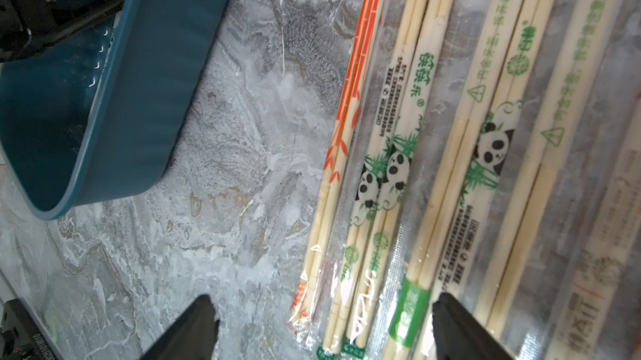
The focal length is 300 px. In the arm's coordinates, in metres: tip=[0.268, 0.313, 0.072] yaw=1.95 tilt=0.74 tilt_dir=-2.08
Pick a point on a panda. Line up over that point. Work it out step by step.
Panda: at (369, 185)
Going straight down, the gripper lands at: (388, 264)
Gap right in the picture: about -0.008 m
Gap up in the picture: about 0.036 m
Picture right, in the arm's axes = (cos(yaw), sin(yaw)) = (cos(1.95), sin(1.95)) = (-0.370, 0.929)
Picture up, in the arm's axes = (-sin(yaw), cos(yaw)) = (-0.929, -0.370)
Move = gap right * picture right + gap up * picture up = -0.008 * (-0.370, 0.929) + 0.036 * (-0.929, -0.370) = (-0.030, -0.021) m
New position = tip + move = (0.268, 0.313) + (-0.030, -0.021) = (0.238, 0.292) m
Distance to move = sqrt((-0.030)^2 + (-0.021)^2) = 0.037 m
Lined up already (within 0.02 m)? 0.037 >= 0.02, so no
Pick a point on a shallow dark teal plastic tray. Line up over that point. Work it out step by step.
Shallow dark teal plastic tray: at (83, 164)
Going straight down, the gripper lands at: (388, 264)
Gap right in the picture: about -0.154 m
Gap up in the picture: about 0.044 m
Picture right, in the arm's axes = (cos(yaw), sin(yaw)) = (cos(1.95), sin(1.95)) = (-0.370, 0.929)
Picture up, in the arm's axes = (-sin(yaw), cos(yaw)) = (-0.929, -0.370)
Move = gap right * picture right + gap up * picture up = -0.154 * (-0.370, 0.929) + 0.044 * (-0.929, -0.370) = (0.016, -0.159) m
New position = tip + move = (0.268, 0.313) + (0.016, -0.159) = (0.284, 0.154) m
Distance to move = sqrt(0.016^2 + (-0.159)^2) = 0.160 m
Lined up already (within 0.02 m)? 0.160 >= 0.02, so no
